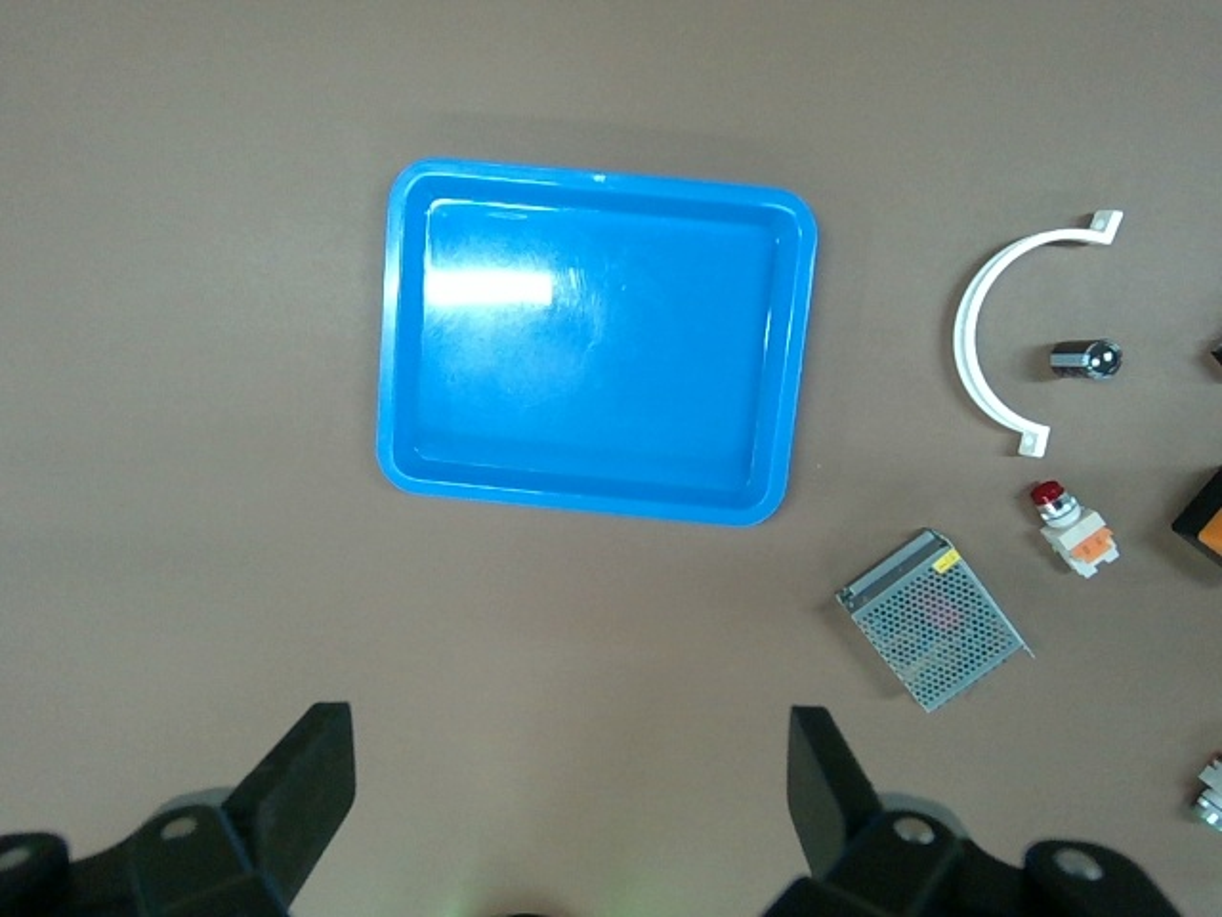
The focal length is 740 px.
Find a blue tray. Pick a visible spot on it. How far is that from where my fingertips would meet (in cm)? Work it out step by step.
Where the fingertips would meet: pixel (570, 746), depth ~ 16.4 cm
Blue tray: pixel (596, 333), depth ~ 61.0 cm
Forward = object depth - fingertip depth = 61.0 - 16.4 = 44.6 cm
Right of the fingertips ~ -0.6 cm
Down from the fingertips ~ -17.2 cm
Straight-line distance = sqrt(forward**2 + right**2 + down**2) = sqrt(44.6**2 + (-0.6)**2 + (-17.2)**2) = 47.8 cm
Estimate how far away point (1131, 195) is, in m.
0.58
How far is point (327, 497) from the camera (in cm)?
63.7
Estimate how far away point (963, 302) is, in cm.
58.6
